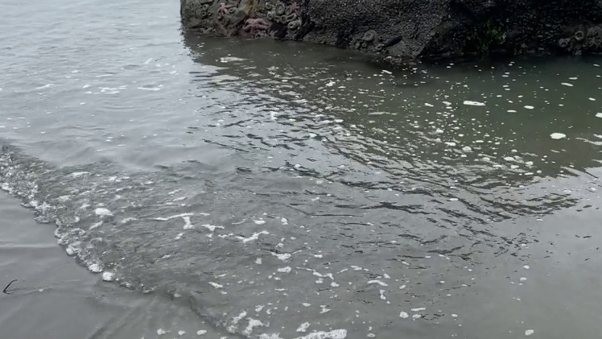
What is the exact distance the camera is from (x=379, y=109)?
645 centimetres

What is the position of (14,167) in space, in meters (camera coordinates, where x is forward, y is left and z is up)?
(5.65, 1.91, 0.02)

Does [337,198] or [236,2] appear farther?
[236,2]

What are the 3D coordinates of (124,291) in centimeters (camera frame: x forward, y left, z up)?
(426, 89, -61)

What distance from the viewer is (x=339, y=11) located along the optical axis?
7977 millimetres

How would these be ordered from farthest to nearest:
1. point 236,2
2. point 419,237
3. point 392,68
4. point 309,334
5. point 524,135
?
point 236,2 > point 392,68 > point 524,135 > point 419,237 > point 309,334

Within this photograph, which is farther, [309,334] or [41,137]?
[41,137]

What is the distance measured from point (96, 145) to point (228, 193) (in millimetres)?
1301

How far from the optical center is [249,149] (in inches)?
229

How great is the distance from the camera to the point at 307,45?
8.15 meters

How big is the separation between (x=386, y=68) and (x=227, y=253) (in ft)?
11.0

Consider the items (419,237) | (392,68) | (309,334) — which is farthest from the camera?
(392,68)

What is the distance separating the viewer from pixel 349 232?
468 cm

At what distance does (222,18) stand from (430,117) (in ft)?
10.7

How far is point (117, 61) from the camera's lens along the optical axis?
777cm

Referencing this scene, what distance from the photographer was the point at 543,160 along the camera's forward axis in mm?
5458

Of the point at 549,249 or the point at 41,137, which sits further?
the point at 41,137

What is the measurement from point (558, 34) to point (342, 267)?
4.26 meters

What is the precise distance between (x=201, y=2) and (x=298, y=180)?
13.5ft

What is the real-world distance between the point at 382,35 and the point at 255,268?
3943 mm

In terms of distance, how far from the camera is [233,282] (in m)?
4.27

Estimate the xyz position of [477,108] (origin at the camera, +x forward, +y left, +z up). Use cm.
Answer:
(640, -140, 48)

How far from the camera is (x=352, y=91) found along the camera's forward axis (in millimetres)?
6880
